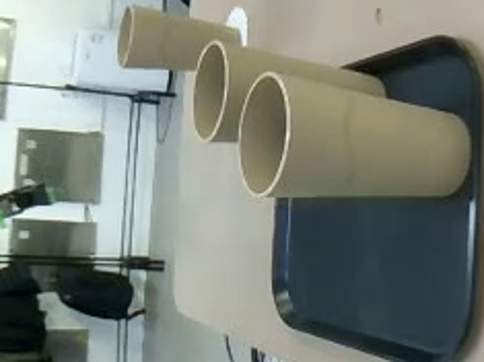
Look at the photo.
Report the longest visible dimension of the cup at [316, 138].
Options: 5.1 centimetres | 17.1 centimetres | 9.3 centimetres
17.1 centimetres
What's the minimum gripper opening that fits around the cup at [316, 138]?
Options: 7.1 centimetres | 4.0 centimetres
7.1 centimetres
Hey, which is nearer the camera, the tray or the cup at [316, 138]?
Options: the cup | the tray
the cup
